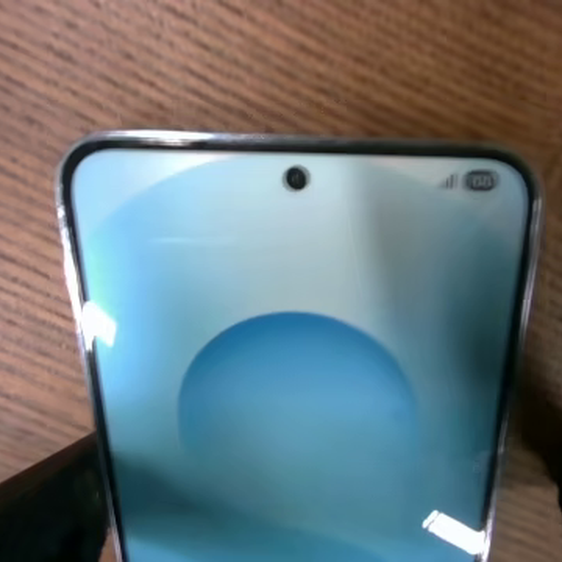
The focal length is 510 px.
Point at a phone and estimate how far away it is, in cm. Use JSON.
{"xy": [300, 270], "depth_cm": 7.9}
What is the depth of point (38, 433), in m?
0.10
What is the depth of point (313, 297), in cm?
8.0
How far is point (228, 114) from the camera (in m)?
0.08
